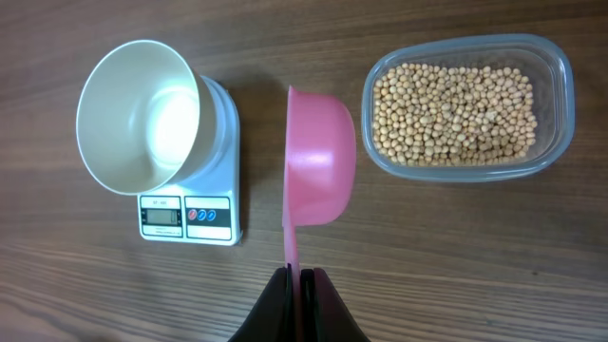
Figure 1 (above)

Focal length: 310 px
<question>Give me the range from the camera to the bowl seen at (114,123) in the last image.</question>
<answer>38.2 centimeters</answer>
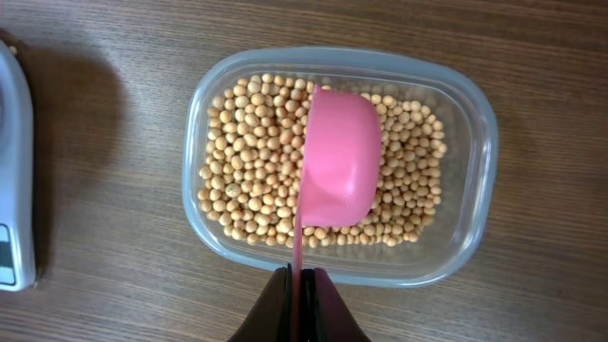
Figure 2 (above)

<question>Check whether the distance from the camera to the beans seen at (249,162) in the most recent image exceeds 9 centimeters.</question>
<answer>Yes</answer>
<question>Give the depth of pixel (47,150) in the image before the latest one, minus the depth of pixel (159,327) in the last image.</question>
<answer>25.9 centimeters</answer>
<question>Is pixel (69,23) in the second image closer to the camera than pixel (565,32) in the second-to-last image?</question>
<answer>Yes</answer>
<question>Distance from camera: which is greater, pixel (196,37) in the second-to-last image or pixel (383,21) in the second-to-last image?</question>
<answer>Pixel (196,37) in the second-to-last image</answer>
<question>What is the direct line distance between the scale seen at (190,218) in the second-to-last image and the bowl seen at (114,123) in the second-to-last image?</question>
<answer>15.0 centimeters</answer>
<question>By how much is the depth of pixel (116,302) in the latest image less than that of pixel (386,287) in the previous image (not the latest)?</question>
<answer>7.4 centimeters</answer>
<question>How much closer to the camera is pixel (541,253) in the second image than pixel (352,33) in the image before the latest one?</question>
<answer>14.5 centimeters</answer>
